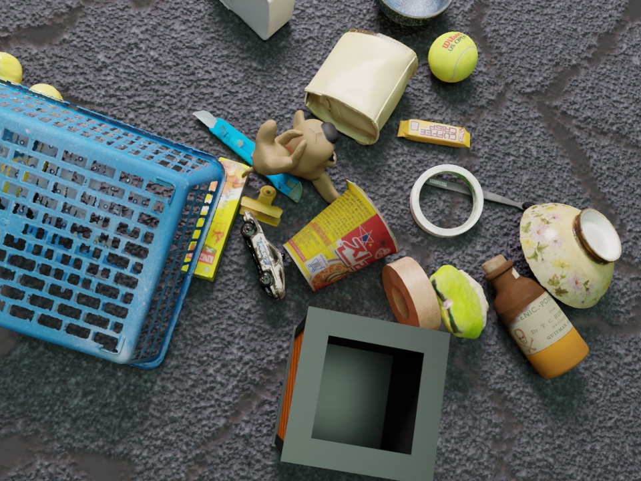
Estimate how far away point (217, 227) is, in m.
0.728
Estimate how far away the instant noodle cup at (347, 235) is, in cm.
73.0
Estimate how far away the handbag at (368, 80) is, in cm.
79.1
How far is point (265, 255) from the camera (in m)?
0.711
